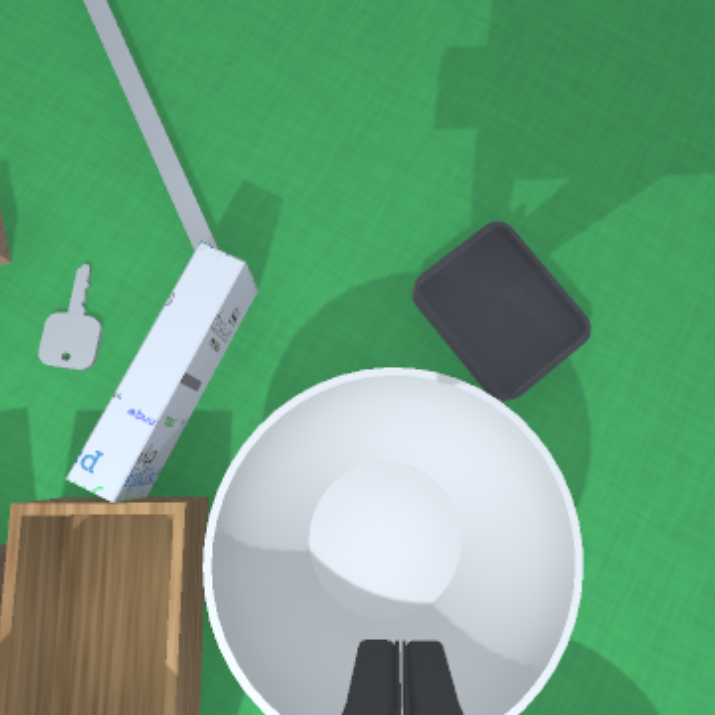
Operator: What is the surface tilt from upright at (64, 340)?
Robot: 90 degrees
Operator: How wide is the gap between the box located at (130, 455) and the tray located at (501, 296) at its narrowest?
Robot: 7cm
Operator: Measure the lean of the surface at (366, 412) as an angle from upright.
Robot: 34 degrees
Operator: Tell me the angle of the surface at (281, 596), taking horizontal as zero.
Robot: 51 degrees
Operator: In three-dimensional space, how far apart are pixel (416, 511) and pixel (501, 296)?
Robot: 11cm
